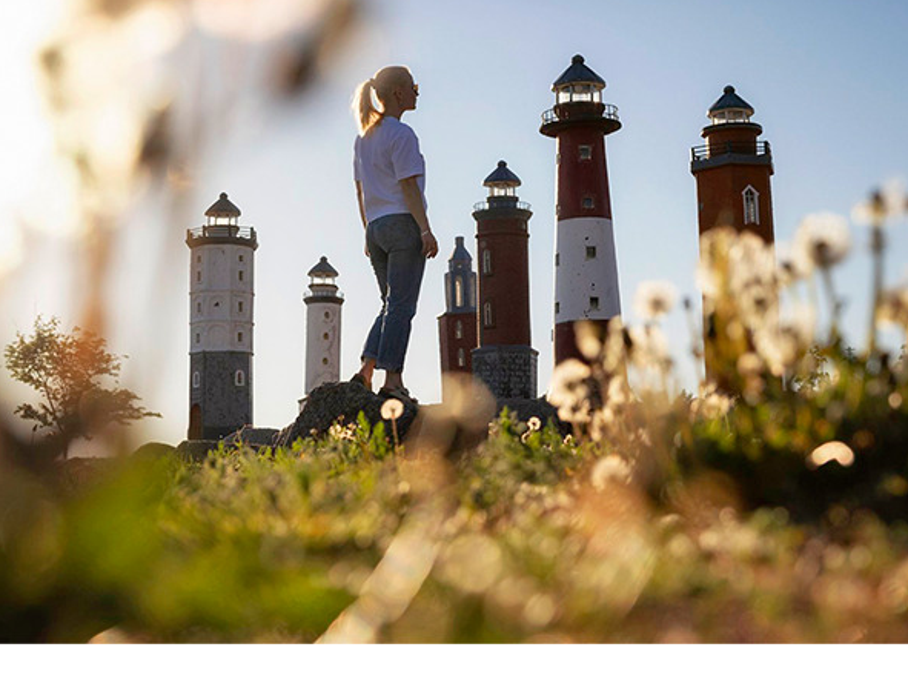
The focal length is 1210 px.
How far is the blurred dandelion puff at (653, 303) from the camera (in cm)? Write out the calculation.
Opposite edges: (633, 302), (679, 301)
True size ≈ 16.3 cm
Apparent size = sqrt((679 - 633)^2 + (302 - 301)^2) = 46 px
Depth = focal length * true size / apparent size = 1210 * 16.3 / 46 = 428.8 cm
